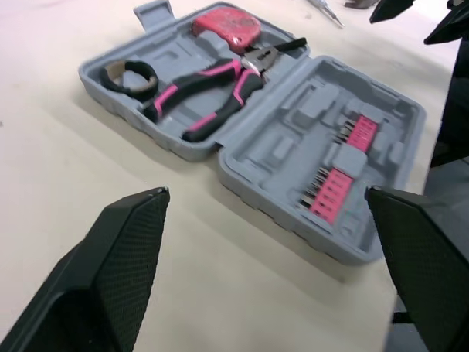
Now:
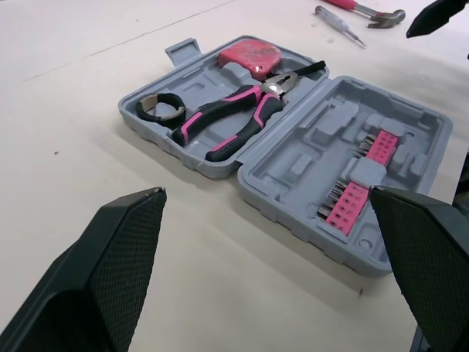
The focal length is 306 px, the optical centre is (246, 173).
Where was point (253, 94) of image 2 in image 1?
[233, 69]
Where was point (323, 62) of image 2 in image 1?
[304, 39]
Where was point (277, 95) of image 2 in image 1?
[258, 72]
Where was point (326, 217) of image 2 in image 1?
[310, 206]
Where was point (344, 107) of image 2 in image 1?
[326, 90]
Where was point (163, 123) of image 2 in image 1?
[132, 95]
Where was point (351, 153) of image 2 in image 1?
[331, 138]
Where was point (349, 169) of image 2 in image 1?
[332, 155]
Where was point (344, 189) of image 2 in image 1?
[326, 176]
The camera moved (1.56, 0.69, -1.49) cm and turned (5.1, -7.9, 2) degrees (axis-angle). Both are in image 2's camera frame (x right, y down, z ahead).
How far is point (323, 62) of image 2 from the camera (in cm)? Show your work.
In image 1: (304, 39)
Lens distortion: small
With the camera's turn undone = (304, 39) rotated by (-5.1, 7.9, -2) degrees = (342, 64)
Disparity in x = 342 − 323 = 19 px
Pixels from centre = 342 − 246 = 96 px
Depth = (focal length × move right − pixels from centre × move ahead) ÷ disparity = (306 × 1.56 − 96 × (-1.49)) ÷ 19 = (477.36 − (-143.04)) ÷ 19 = 620.4 ÷ 19 = 32.7 cm
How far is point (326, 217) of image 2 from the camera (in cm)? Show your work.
In image 1: (310, 206)
Lens distortion: small
With the camera's turn undone = (310, 206) rotated by (-5.1, 7.9, -2) degrees = (359, 233)
Disparity in x = 359 − 326 = 33 px
Pixels from centre = 359 − 246 = 113 px
Depth = (focal length × move right − pixels from centre × move ahead) ÷ disparity = (306 × 1.56 − 113 × (-1.49)) ÷ 33 = (477.36 − (-168.37)) ÷ 33 = 645.73 ÷ 33 = 19.6 cm
